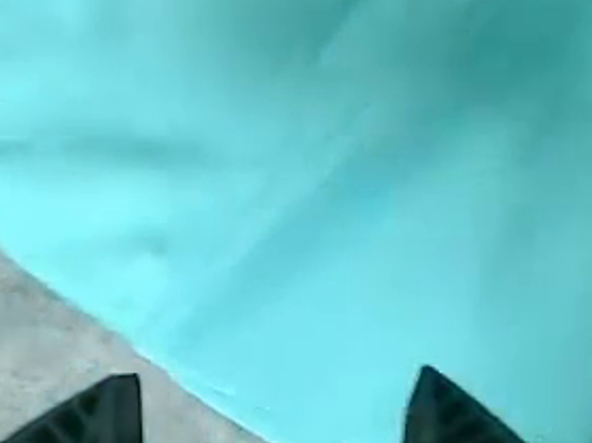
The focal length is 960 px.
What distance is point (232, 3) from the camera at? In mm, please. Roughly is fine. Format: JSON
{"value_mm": 222}
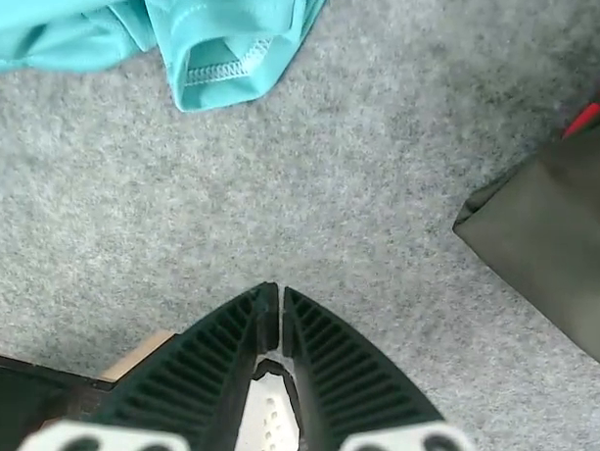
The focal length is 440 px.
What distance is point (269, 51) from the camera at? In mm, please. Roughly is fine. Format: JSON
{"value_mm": 179}
